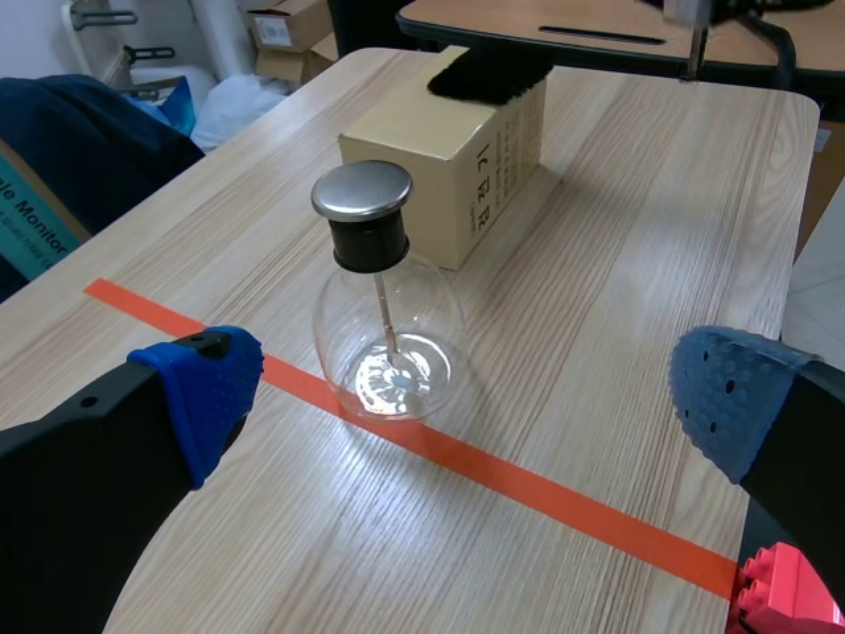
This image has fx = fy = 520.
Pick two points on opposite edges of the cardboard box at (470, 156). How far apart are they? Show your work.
Actual span: about 13.0 cm
Edges: (407, 82), (508, 200)
Apparent span = sqrt((508 - 407)^2 + (200 - 82)^2) = 155 px
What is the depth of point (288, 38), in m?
2.022
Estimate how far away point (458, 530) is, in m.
0.289
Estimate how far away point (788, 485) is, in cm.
8.2
